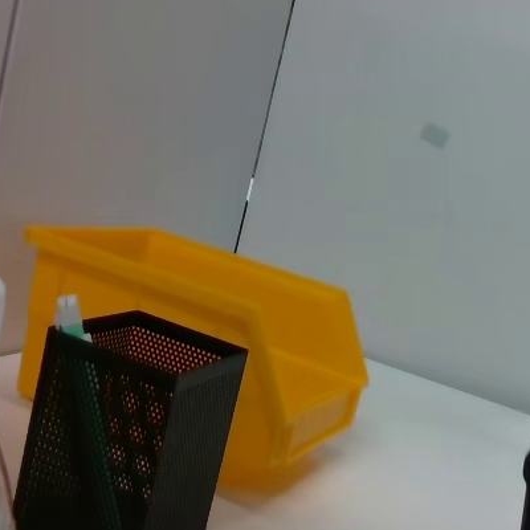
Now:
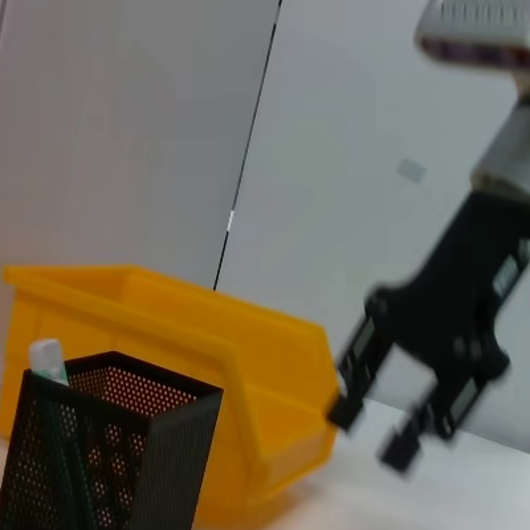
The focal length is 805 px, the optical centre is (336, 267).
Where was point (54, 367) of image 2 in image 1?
[79, 325]
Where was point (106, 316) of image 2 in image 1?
[129, 276]
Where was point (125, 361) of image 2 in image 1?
[149, 320]
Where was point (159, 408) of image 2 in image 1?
[183, 368]
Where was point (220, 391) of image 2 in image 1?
[245, 352]
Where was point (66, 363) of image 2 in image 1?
[89, 323]
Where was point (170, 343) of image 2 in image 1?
[193, 304]
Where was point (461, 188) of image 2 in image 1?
[486, 153]
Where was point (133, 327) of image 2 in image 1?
[156, 288]
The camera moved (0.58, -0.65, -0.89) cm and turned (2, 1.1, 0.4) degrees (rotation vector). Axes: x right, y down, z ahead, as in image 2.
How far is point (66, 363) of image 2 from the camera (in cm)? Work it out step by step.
Same point in image 1: (89, 323)
Lens distortion: small
Corrected for the turn = (89, 323) rotated by (-2, -1.1, -0.4) degrees = (72, 354)
Disparity in y = 354 - 363 = -9 px, too small to triangulate
Estimated depth ≈ 40.7 cm
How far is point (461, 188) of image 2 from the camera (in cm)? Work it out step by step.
Same point in image 1: (486, 153)
Lens distortion: small
Corrected for the turn = (486, 153) rotated by (-2, -1.1, -0.4) degrees = (469, 181)
Disparity in x = 469 - 461 = 8 px, too small to triangulate
Estimated depth ≈ 88.5 cm
